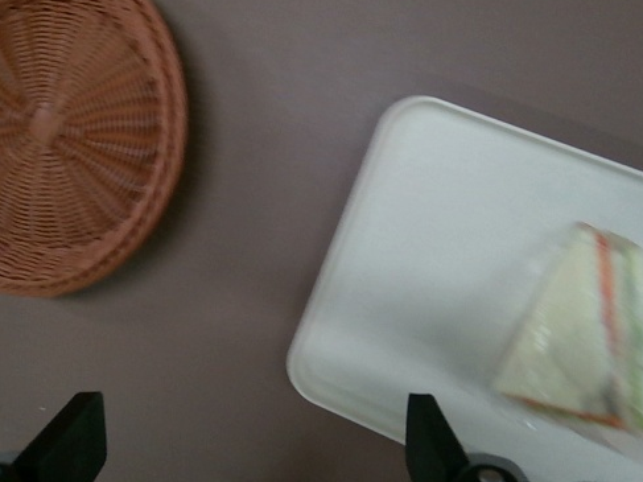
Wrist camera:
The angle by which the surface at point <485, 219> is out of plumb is 90°.
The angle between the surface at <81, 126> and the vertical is 87°.
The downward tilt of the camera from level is 79°.
